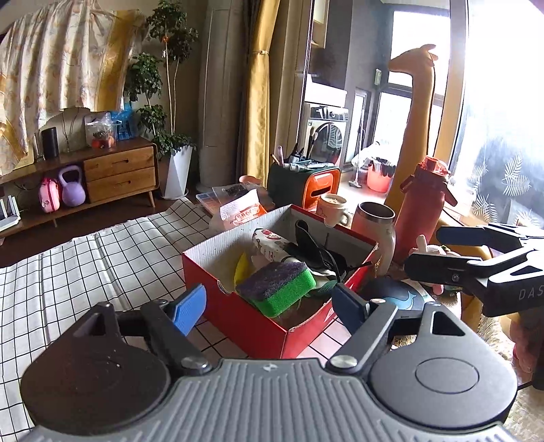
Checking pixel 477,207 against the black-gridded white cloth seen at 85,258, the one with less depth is the black-gridded white cloth seen at 85,258.
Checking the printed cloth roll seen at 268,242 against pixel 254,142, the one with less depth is the printed cloth roll seen at 268,242.
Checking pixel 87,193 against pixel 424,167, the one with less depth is pixel 424,167.
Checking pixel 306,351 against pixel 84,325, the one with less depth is pixel 84,325.
